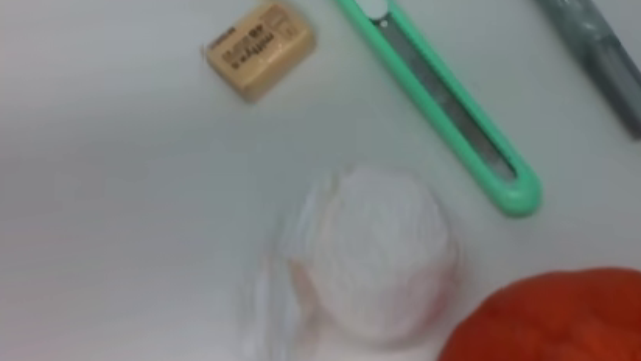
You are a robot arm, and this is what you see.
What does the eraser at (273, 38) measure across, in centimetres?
2.3 centimetres.

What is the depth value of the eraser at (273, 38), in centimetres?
31.4 centimetres.

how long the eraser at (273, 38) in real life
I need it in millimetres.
34 millimetres.

